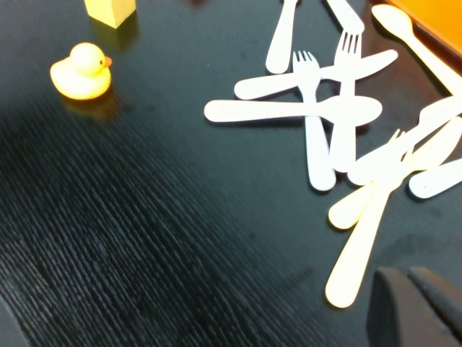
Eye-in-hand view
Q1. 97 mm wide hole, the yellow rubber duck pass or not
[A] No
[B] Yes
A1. B

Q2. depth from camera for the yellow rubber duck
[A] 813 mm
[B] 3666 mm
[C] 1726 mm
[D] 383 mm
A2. D

